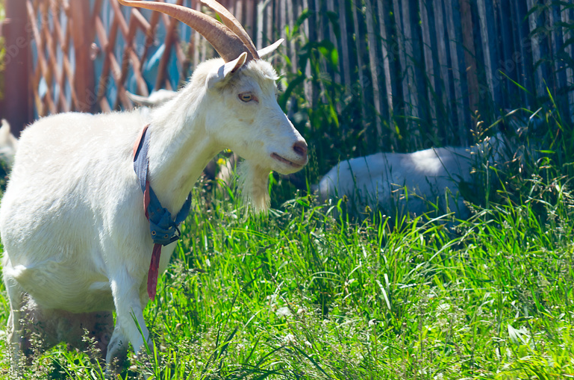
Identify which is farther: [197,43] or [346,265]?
[197,43]

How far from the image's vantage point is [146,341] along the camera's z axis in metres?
5.04

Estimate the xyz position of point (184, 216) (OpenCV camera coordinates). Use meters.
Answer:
(-0.42, 0.11, 5.52)

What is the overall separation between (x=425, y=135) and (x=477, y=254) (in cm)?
299

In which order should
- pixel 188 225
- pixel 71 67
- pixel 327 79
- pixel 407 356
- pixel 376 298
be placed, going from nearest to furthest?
pixel 407 356
pixel 376 298
pixel 188 225
pixel 327 79
pixel 71 67

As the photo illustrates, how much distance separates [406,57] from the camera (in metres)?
10.0

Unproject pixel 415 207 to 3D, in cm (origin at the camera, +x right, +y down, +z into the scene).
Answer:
(82, 11, 844)

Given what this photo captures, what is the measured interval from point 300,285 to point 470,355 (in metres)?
1.44

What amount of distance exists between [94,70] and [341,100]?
749cm

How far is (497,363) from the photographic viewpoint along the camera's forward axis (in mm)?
5114

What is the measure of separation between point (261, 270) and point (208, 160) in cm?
160

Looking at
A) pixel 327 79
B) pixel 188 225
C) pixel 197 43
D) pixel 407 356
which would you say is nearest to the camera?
pixel 407 356

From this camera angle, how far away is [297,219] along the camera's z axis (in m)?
7.92

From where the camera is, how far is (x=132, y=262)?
17.4 ft

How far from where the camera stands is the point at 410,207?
27.8 feet

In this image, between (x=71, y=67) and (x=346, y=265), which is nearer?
(x=346, y=265)

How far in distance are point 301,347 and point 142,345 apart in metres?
0.69

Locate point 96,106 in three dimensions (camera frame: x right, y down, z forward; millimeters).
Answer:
(-2401, -1055, 16840)

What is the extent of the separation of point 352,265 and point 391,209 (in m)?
1.71

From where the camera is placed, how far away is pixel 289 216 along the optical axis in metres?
7.95

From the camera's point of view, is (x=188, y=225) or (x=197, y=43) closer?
(x=188, y=225)

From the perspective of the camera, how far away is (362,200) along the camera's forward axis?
8632 millimetres

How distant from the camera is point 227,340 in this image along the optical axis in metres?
5.19
